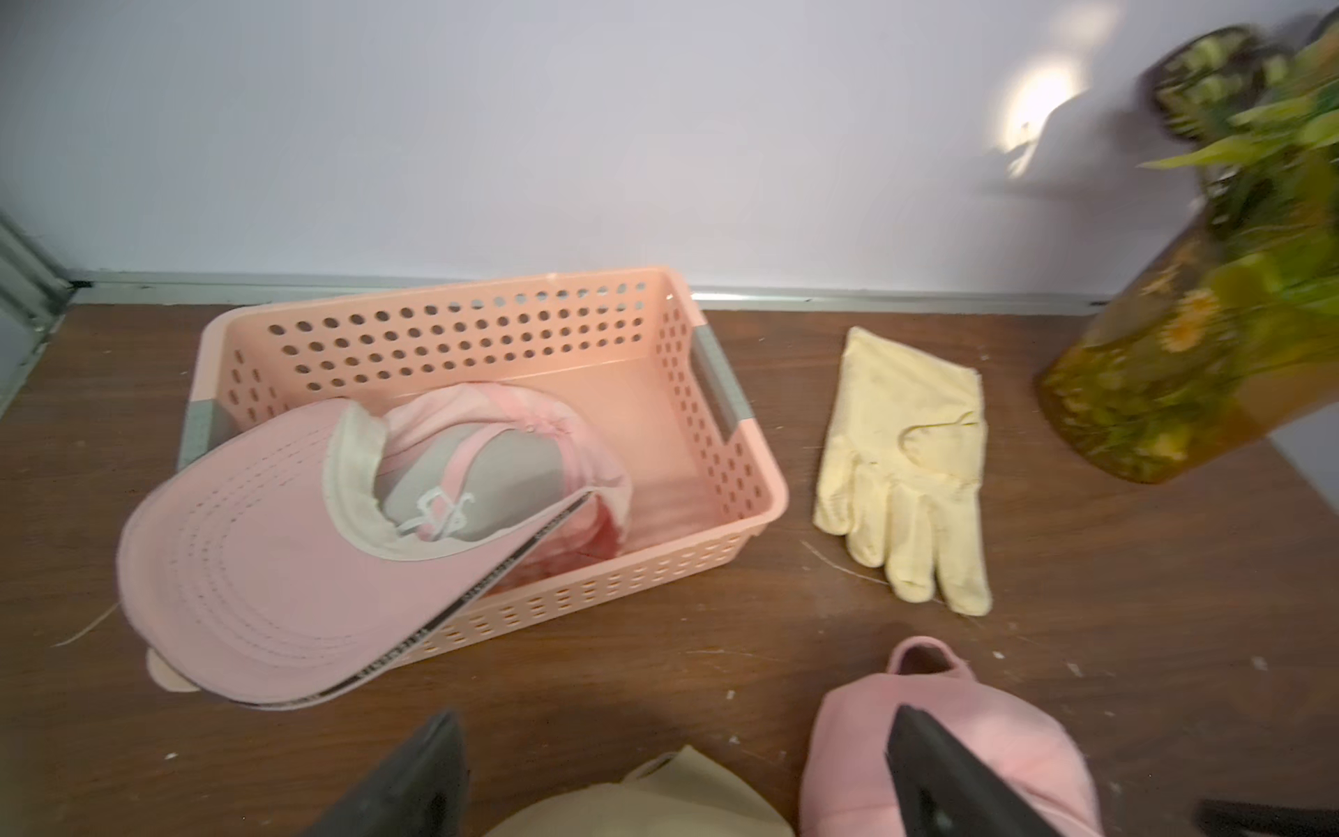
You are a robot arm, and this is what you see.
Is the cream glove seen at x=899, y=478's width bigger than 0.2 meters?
Nope.
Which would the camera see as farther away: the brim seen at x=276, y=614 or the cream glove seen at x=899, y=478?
The cream glove.
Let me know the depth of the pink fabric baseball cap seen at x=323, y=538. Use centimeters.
22.8 centimeters.
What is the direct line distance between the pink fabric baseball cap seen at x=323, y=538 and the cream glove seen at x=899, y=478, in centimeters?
39.2 centimeters.
